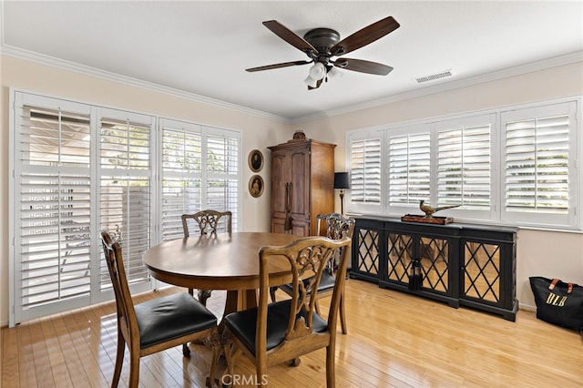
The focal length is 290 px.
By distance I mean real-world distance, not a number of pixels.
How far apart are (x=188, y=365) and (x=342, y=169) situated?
3.31 meters

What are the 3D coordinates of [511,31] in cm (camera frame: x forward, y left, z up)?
(230, -177, 130)

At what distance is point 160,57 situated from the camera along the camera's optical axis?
9.09 feet

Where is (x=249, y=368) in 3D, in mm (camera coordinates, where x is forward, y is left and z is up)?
(2049, 303, -1247)

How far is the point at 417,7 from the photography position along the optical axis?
200 centimetres

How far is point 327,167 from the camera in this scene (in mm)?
4473

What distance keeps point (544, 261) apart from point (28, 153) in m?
5.14

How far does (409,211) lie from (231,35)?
9.67 feet

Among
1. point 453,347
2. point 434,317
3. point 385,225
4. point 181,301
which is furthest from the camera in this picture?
point 385,225

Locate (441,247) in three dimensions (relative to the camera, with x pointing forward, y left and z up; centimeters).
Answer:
(322, -169, -60)

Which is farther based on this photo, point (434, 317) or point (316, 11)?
point (434, 317)

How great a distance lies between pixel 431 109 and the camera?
3.61m

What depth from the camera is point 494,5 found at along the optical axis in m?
1.98

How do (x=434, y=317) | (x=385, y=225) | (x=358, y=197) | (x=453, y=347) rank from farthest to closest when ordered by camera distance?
(x=358, y=197) > (x=385, y=225) > (x=434, y=317) > (x=453, y=347)

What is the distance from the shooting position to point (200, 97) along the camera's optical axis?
13.0 ft

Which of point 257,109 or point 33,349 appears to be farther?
point 257,109

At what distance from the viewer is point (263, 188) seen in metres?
4.79

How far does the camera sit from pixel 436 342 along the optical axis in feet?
7.88

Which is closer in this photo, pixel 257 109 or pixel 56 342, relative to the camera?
pixel 56 342

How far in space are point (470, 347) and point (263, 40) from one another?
3.05m

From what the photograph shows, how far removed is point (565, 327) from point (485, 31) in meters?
2.70

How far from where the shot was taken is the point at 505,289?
285 cm

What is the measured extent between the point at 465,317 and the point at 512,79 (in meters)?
2.54
